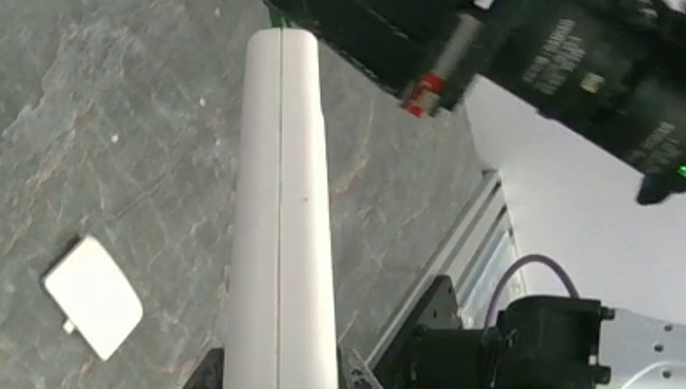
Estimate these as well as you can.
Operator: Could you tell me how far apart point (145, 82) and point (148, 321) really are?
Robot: 12 centimetres or so.
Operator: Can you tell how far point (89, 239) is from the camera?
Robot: Maybe 33 centimetres.
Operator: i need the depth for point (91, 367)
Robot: The depth is 33 centimetres.
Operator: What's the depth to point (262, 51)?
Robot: 16 centimetres from the camera.
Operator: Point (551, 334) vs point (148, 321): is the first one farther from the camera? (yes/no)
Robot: yes
